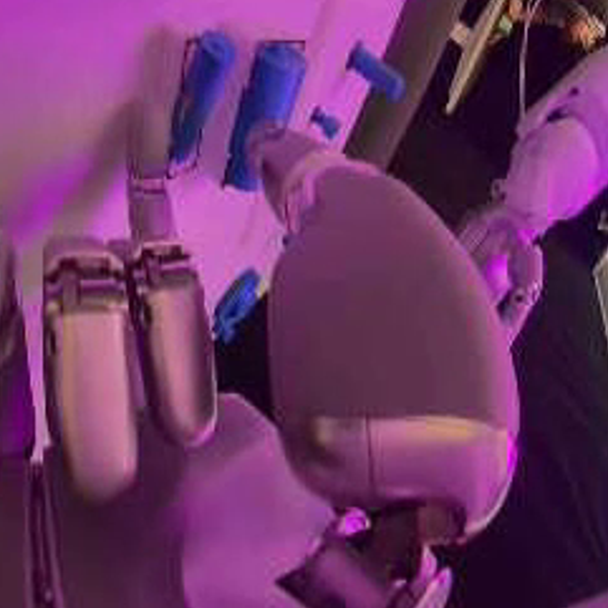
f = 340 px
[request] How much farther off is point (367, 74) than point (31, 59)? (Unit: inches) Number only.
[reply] 6.4
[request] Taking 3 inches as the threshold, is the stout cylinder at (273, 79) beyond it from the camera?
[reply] yes
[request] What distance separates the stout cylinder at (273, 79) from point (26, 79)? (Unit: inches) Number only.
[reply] 3.9
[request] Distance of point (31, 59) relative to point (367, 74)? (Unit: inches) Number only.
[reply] 8.8
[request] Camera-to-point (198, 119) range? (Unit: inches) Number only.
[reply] 4.8
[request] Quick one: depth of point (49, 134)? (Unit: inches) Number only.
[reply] 3.3
